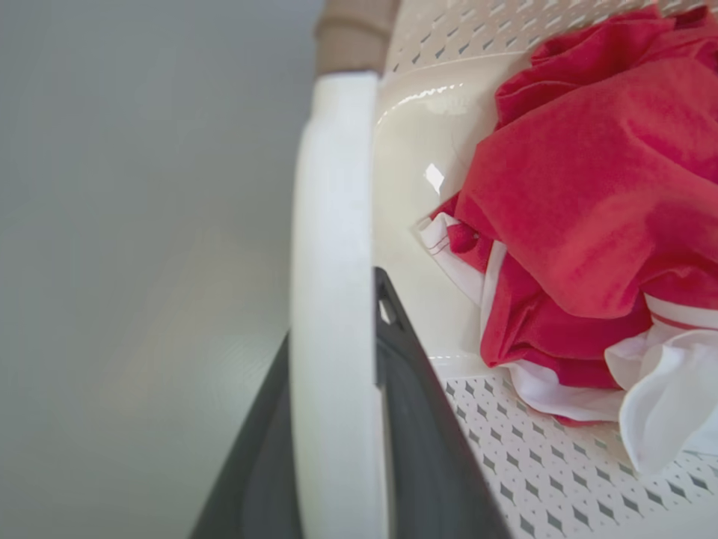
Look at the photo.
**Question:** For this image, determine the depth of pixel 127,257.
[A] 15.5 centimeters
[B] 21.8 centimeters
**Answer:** [B] 21.8 centimeters

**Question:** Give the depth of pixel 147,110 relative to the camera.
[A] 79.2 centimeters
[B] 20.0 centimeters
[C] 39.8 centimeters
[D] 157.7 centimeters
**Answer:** [B] 20.0 centimeters

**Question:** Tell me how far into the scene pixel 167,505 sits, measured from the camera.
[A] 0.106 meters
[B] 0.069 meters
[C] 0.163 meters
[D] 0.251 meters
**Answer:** [D] 0.251 meters

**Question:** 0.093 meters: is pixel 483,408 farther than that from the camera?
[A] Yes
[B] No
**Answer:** [A] Yes

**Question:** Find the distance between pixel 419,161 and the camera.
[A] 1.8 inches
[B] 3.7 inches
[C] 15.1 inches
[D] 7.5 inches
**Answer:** [D] 7.5 inches

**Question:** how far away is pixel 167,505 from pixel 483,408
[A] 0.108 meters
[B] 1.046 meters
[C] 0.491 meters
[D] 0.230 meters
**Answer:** [D] 0.230 meters

